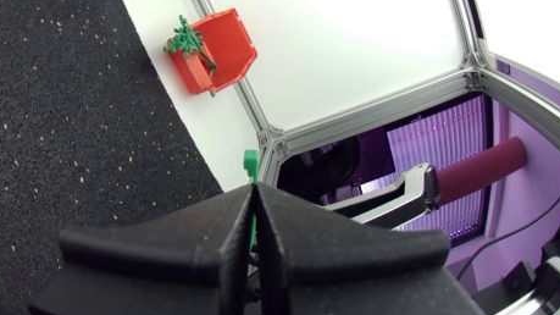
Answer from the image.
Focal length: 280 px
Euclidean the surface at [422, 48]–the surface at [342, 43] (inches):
10.3
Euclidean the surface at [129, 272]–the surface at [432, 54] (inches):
36.1
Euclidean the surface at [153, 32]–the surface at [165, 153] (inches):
10.2
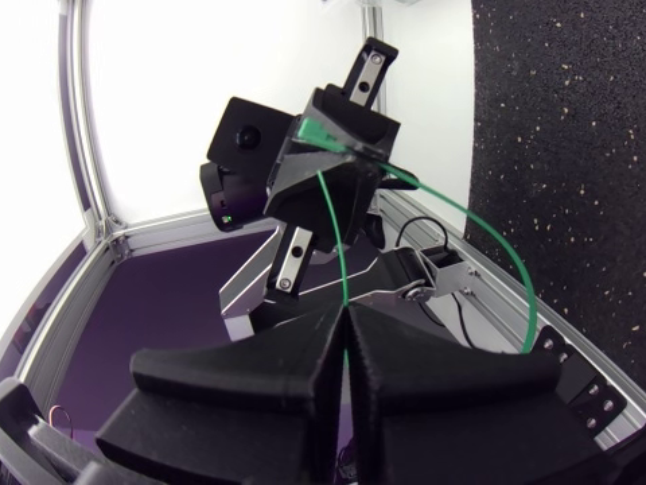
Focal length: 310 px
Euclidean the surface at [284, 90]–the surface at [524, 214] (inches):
23.0
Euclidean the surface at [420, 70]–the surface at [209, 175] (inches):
18.9
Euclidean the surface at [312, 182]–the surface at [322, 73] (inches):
26.5
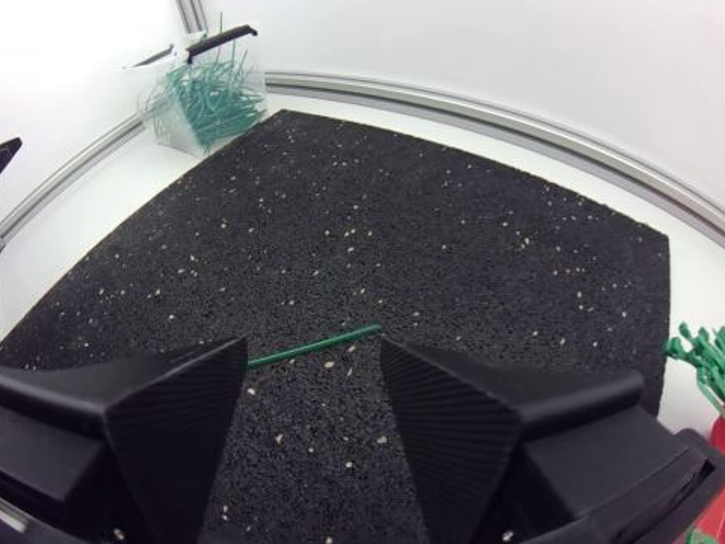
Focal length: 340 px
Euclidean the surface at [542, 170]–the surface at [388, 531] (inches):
16.4
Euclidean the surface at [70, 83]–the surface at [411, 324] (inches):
31.1
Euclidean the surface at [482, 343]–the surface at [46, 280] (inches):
21.2
